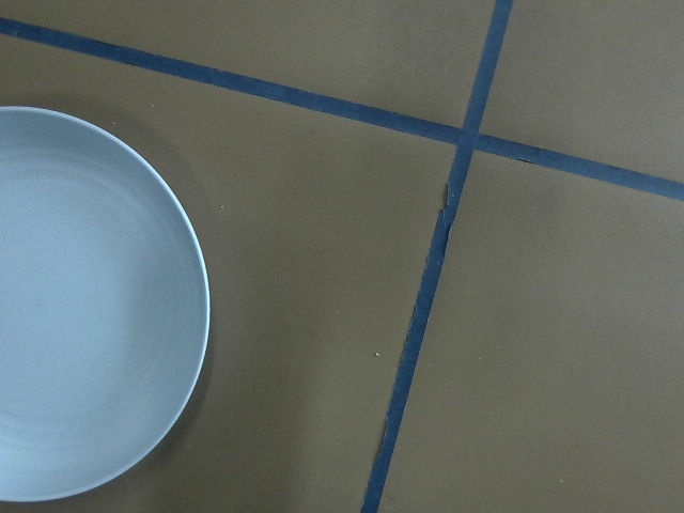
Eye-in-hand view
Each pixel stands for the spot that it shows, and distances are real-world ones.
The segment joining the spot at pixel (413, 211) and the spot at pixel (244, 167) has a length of 4.2 inches.
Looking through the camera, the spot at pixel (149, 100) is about 12.1 inches away.
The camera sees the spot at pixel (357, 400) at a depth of 12.2 inches.
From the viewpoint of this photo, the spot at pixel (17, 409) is 12.1 inches away.
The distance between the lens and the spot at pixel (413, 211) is 12.0 inches.
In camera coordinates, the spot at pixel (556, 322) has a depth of 12.0 inches.
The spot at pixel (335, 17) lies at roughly 11.9 inches from the camera.
